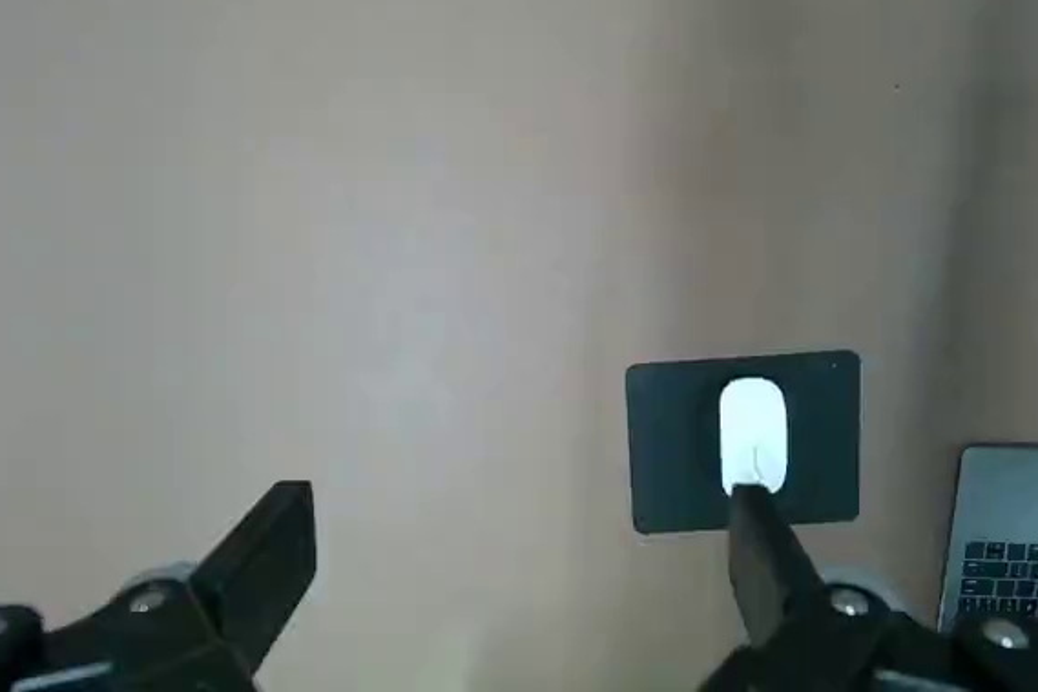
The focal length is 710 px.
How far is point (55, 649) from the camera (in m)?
0.10
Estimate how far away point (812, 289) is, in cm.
61.4
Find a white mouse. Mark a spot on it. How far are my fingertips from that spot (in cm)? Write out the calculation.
Where the fingertips would meet: at (527, 493), depth ≈ 15.6 cm
White mouse: at (754, 419), depth ≈ 61.1 cm
Ahead = object depth - fingertip depth = 61.1 - 15.6 = 45.5 cm
Right of the fingertips ≈ 17.2 cm
Down from the fingertips ≈ 8.3 cm
Distance = √(ahead² + right² + down²) = √(45.5² + 17.2² + 8.3²) = 49.3 cm
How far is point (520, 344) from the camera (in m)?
0.62
